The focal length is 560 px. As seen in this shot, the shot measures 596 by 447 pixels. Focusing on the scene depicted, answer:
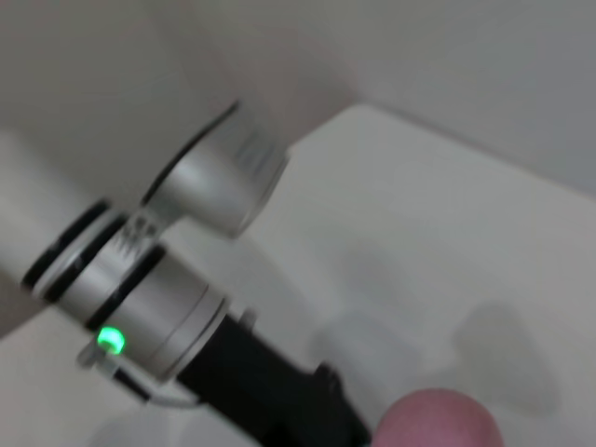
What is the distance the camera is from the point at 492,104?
0.520m

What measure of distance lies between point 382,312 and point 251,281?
15.7cm

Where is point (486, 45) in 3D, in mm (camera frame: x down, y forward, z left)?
(-149, 470, -151)

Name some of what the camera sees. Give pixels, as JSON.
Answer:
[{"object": "peach", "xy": [438, 422]}]

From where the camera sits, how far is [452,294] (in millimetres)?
485

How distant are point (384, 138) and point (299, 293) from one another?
250 millimetres

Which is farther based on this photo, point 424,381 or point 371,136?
point 371,136

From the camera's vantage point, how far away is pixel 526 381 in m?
0.405

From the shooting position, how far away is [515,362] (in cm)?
41.8

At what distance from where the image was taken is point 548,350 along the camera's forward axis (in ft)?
1.363

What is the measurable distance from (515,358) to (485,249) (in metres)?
0.117

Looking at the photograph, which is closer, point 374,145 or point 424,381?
point 424,381

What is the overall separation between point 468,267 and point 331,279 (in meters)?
0.130

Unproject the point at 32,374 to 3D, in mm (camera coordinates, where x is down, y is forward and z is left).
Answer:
(162, 616, 294)

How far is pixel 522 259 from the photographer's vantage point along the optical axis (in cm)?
48.6

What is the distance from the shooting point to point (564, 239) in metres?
0.484

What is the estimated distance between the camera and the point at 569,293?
0.444m
